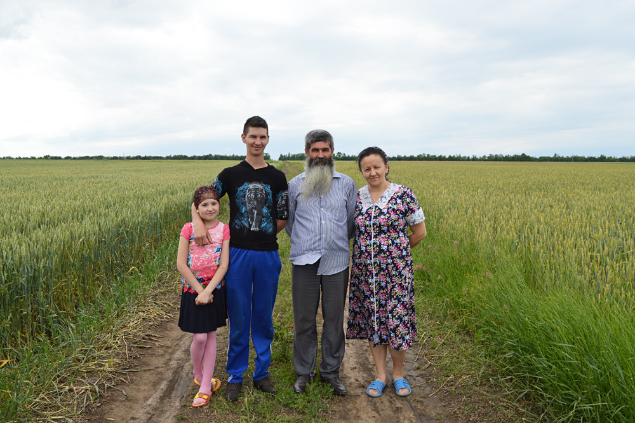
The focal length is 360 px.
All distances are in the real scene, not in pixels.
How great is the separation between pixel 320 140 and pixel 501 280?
2384 millimetres

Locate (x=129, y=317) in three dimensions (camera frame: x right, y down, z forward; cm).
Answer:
(-238, 134, 448)

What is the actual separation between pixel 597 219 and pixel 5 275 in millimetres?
8615

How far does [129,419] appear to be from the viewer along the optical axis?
289 centimetres

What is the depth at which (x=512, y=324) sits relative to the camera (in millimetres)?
3316

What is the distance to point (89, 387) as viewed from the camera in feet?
10.5

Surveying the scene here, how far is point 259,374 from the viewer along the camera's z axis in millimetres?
3260

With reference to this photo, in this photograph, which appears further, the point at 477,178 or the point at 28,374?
the point at 477,178

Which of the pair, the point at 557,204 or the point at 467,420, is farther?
the point at 557,204

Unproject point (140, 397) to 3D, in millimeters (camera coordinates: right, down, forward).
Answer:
(-1594, 1666, 3189)

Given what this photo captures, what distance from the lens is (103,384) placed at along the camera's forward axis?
3.32 m

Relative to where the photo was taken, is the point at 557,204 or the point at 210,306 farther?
the point at 557,204

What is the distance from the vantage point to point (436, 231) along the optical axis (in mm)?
6770

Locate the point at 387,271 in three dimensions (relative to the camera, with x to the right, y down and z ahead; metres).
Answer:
(0.62, 0.52, 3.12)

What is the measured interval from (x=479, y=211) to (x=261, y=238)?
5387 mm

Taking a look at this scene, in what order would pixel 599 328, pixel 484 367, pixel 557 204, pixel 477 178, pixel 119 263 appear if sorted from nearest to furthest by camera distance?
1. pixel 599 328
2. pixel 484 367
3. pixel 119 263
4. pixel 557 204
5. pixel 477 178

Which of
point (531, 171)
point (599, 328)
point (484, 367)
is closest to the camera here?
point (599, 328)

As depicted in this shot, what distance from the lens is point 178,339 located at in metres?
4.32

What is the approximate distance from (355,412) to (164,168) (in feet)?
136

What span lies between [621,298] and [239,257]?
3.39 meters

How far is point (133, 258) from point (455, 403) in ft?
17.2

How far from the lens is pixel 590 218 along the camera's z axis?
654 cm

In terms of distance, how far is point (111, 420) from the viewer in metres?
2.90
